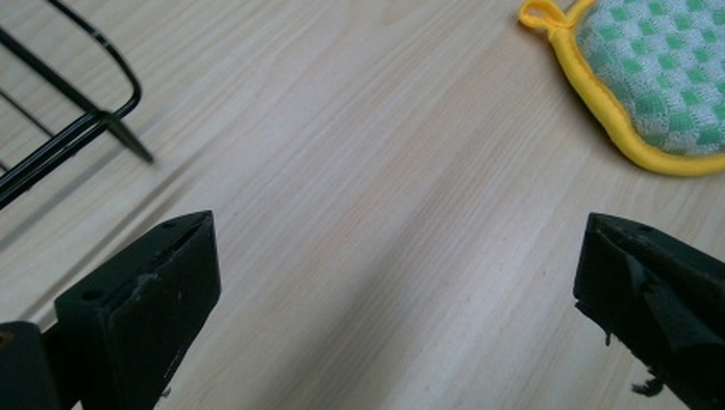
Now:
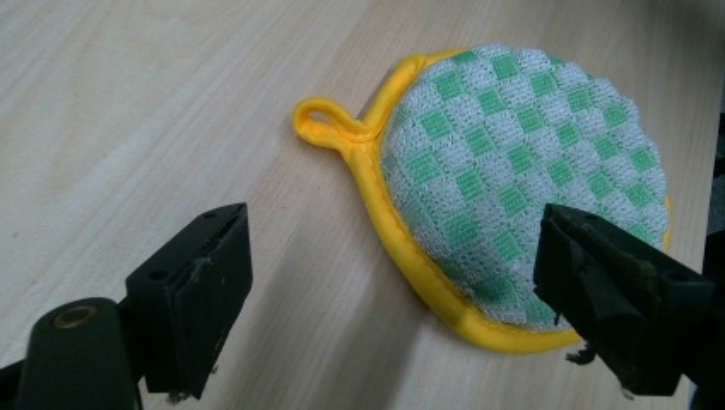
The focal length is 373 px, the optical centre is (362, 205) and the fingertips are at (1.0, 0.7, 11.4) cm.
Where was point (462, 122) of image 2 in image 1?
[637, 15]
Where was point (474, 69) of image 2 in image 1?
out of view
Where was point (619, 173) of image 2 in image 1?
out of view
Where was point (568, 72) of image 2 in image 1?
out of view
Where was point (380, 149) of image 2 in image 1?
[576, 30]
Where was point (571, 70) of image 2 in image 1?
out of view
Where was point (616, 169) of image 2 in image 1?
out of view
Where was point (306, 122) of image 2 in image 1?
[526, 14]
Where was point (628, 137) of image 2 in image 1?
out of view
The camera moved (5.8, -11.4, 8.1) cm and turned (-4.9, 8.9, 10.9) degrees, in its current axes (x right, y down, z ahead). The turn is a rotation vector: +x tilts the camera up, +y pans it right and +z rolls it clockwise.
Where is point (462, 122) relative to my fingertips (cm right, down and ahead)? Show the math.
Same point in image 1: (637, 15)
Lens distortion: small
Without the rotation = (637, 15) rotated by (4.9, -8.9, -10.9) degrees = (527, -50)
Shift in y = -50 - 122 = -172 px
Pixels from centre = -50 - 205 = -255 px
Depth = (focal length * move down - pixels from centre * move ahead) / shift = (373 * (-11.4) - (-255) * 8.1) / (-172) = (-4252.2 - (-2065.5)) / (-172) = -2186.7 / (-172) = 12.7 cm
Right of the camera = (x - centre x) * depth / focal length = (462 - 362) * 12.7 / 373 = 3.4 cm
Down from the camera = (y - centre y) * depth / focal length = (122 - 205) * 12.7 / 373 = -2.8 cm
From the fingertips = (right, down, depth) - fingertips = (3.4, -2.8, 12.7) - (1.0, 0.7, 11.4) = (2.4, -3.5, 1.3) cm
Would the fingertips close on that exact spot? no
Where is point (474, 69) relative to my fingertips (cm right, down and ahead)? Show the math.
Same point in image 1: out of view, so can't triangulate
Depth by eye: about 13.0 cm
Right of the camera = (x - centre x) * depth / focal length = (474 - 362) * 13.0 / 373 = 3.9 cm
Down from the camera = (y - centre y) * depth / focal length = (69 - 205) * 13.0 / 373 = -4.7 cm
From the fingertips = (right, down, depth) - fingertips = (3.9, -4.7, 13.0) - (1.0, 0.7, 11.4) = (2.9, -5.4, 1.6) cm
Would the fingertips close on that exact spot? no
